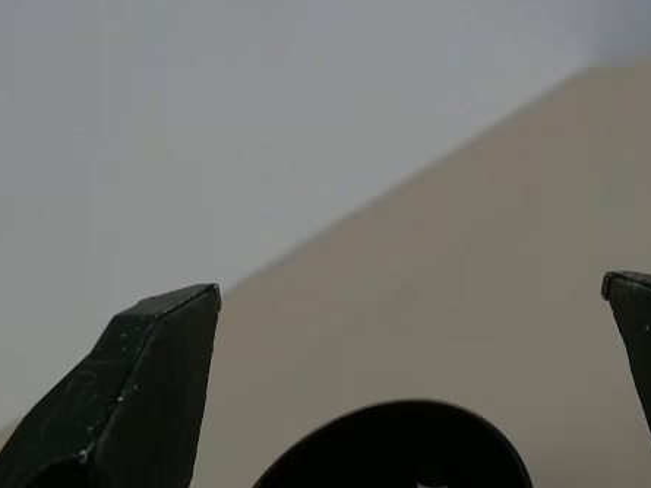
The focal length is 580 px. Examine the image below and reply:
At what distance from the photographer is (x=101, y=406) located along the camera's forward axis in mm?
65

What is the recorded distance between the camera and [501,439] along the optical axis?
0.187 meters

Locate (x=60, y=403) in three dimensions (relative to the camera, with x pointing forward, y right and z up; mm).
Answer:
(65, -29, -18)

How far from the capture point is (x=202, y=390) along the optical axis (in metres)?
0.094

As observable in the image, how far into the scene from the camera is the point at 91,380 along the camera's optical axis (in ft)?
0.224

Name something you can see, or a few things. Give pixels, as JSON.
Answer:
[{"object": "cup", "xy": [384, 472]}]

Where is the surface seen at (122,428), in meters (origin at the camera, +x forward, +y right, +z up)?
(0.066, -0.023, -0.021)

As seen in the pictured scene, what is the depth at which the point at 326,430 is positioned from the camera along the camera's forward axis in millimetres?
201

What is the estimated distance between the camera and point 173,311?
8.3cm

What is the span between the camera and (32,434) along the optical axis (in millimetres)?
63

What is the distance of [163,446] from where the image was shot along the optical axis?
75 millimetres
